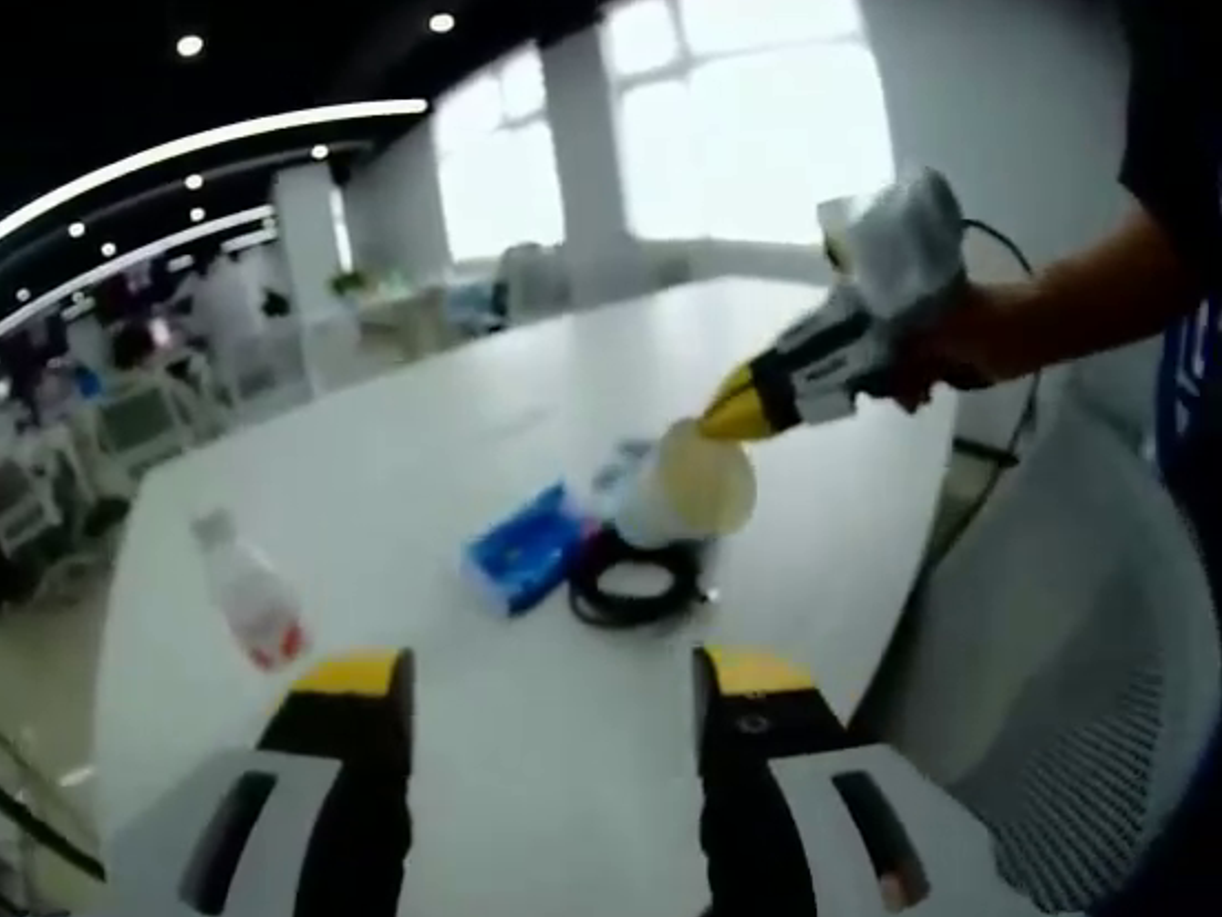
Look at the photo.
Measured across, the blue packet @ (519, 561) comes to 7.7 centimetres.
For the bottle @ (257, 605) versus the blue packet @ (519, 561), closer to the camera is the bottle.
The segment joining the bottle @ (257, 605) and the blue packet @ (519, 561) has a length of 22.6 centimetres.
